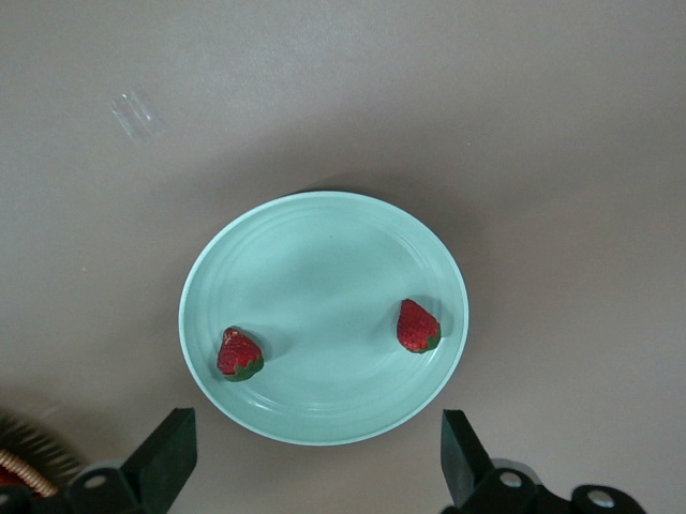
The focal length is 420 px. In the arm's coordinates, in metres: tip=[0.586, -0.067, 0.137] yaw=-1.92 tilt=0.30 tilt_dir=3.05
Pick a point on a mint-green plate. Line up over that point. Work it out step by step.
Mint-green plate: at (323, 258)
Where the gripper would land: (314, 276)
Gap right in the picture ≈ 0.007 m
Gap up in the picture ≈ 0.013 m
Picture right, in the arm's axes = (cos(yaw), sin(yaw)) = (cos(-1.92), sin(-1.92)) = (-0.342, -0.940)
Picture up, in the arm's axes = (-sin(yaw), cos(yaw)) = (0.940, -0.342)
Move = gap right × picture right + gap up × picture up = 0.007 × (-0.342, -0.940) + 0.013 × (0.940, -0.342) = (0.010, -0.011) m
New position = tip + move = (0.586, -0.067) + (0.010, -0.011) = (0.596, -0.078) m
Length of the move = √(0.010² + (-0.011)²) = 0.015 m
Lined up before the move (within 0.02 m)? 0.015 < 0.02, so yes
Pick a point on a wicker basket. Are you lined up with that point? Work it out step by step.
Wicker basket: at (23, 470)
Where the gripper would land: (314, 276)
Gap right in the picture ≈ -0.212 m
Gap up in the picture ≈ -0.122 m
Picture right, in the arm's axes = (cos(yaw), sin(yaw)) = (cos(-1.92), sin(-1.92)) = (-0.342, -0.940)
Picture up, in the arm's axes = (-sin(yaw), cos(yaw)) = (0.940, -0.342)
Move = gap right × picture right + gap up × picture up = -0.212 × (-0.342, -0.940) + (-0.122) × (0.940, -0.342) = (-0.042, 0.241) m
New position = tip + move = (0.586, -0.067) + (-0.042, 0.241) = (0.544, 0.174) m
Length of the move = √((-0.042)² + 0.241²) = 0.245 m
Lined up (within 0.02 m)? 0.245 ≥ 0.02, so no
